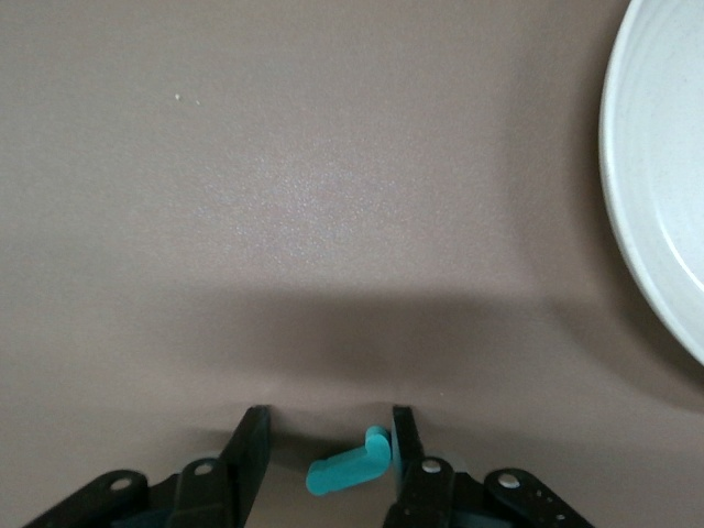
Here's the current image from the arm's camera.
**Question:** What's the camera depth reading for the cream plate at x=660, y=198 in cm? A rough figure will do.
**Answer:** 15 cm

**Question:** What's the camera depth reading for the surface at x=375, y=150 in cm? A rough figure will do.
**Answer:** 16 cm

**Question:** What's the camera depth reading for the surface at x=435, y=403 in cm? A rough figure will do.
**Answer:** 16 cm

